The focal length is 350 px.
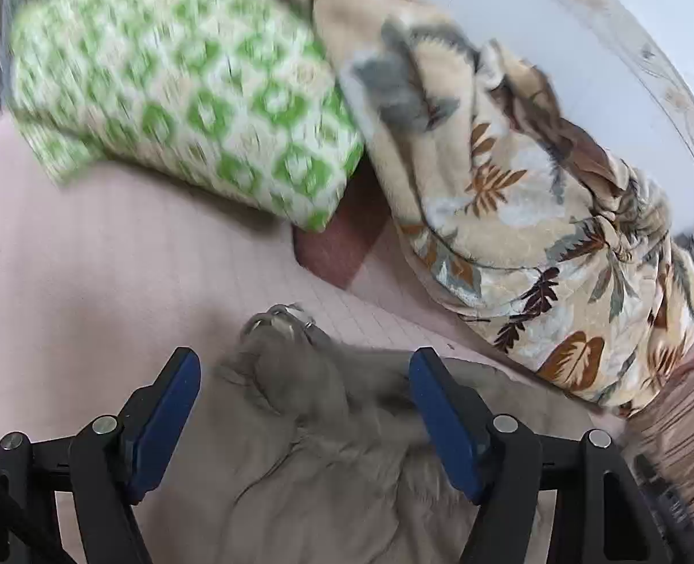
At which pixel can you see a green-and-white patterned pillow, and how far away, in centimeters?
(182, 106), 26.2 centimeters

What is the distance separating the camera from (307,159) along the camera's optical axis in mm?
286

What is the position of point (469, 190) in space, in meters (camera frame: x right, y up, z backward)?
(0.135, 0.097, -0.360)

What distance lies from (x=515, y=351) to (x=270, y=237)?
393 millimetres

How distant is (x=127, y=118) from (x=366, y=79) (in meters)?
0.237

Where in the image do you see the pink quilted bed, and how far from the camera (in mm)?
[22, 289], 235 mm

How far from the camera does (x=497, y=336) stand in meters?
0.483

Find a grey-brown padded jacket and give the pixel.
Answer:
[325, 455]

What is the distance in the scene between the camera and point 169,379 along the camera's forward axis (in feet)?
0.285

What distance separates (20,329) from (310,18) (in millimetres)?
412

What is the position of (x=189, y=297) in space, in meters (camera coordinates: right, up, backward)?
(-0.160, -0.017, -0.335)

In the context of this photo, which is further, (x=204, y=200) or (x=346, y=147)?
(x=204, y=200)

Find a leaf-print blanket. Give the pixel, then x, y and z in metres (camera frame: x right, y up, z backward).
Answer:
(526, 198), at (0.243, 0.107, -0.419)

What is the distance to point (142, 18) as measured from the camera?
0.777 ft

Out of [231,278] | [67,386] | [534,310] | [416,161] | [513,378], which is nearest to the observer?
[67,386]

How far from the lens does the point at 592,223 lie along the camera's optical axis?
0.432 m

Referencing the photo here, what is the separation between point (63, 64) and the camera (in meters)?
0.242

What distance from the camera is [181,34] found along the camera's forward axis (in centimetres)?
24.3

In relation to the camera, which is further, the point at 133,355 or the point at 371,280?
the point at 371,280

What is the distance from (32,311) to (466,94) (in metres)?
0.532

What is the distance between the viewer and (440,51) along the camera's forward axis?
37.6cm
